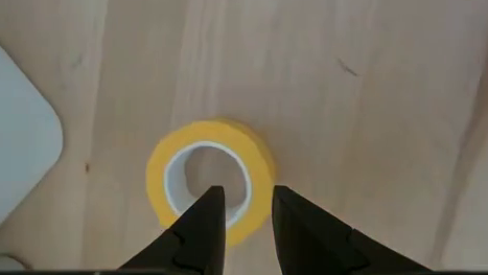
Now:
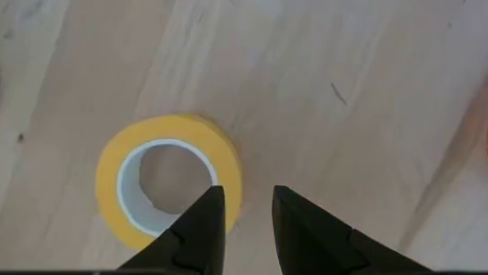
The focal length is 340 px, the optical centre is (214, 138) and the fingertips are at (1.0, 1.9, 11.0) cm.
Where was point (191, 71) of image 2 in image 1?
[210, 81]
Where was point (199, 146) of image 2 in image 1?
[227, 145]
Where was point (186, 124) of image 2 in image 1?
[214, 127]
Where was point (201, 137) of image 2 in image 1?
[228, 137]
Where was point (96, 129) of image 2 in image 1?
[143, 146]
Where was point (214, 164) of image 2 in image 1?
[241, 157]
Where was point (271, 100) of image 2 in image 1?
[285, 92]
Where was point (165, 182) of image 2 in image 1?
[206, 180]
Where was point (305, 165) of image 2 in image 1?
[332, 145]
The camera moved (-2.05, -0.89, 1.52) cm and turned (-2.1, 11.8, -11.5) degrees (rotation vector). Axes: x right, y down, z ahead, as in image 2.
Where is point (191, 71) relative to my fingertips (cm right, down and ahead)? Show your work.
Match in image 1: (210, 81)
Lens distortion: small
With the camera's turn undone = (210, 81) rotated by (2.1, -11.8, 11.5) degrees = (152, 60)
Disparity in x = 152 - 191 = -39 px
Pixels from centre = 152 - 214 = -62 px
Depth = (focal length * move right - pixels from centre * move ahead) / disparity = (340 * (-2.05) - (-62) * 1.52) / (-39) = (-697 - (-94.24)) / (-39) = -602.76 / (-39) = 15.5 cm
Right of the camera = (x - centre x) * depth / focal length = (191 - 214) * 15.5 / 340 = -1.0 cm
Down from the camera = (y - centre y) * depth / focal length = (71 - 138) * 15.5 / 340 = -3.1 cm
From the fingertips = (right, down, depth) - fingertips = (-1.0, -3.1, 15.5) - (1.0, 1.9, 11.0) = (-2.0, -5.0, 4.5) cm
Between the fingers? no
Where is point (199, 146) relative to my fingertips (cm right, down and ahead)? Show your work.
Match in image 1: (227, 145)
Lens distortion: small
With the camera's turn undone = (227, 145) rotated by (2.1, -11.8, 11.5) degrees = (156, 128)
Disparity in x = 156 - 199 = -43 px
Pixels from centre = 156 - 214 = -58 px
Depth = (focal length * move right - pixels from centre * move ahead) / disparity = (340 * (-2.05) - (-58) * 1.52) / (-43) = (-697 - (-88.16)) / (-43) = -608.84 / (-43) = 14.2 cm
Right of the camera = (x - centre x) * depth / focal length = (199 - 214) * 14.2 / 340 = -0.6 cm
Down from the camera = (y - centre y) * depth / focal length = (146 - 138) * 14.2 / 340 = 0.3 cm
From the fingertips = (right, down, depth) - fingertips = (-0.6, 0.3, 14.2) - (1.0, 1.9, 11.0) = (-1.6, -1.6, 3.2) cm
Between the fingers? no
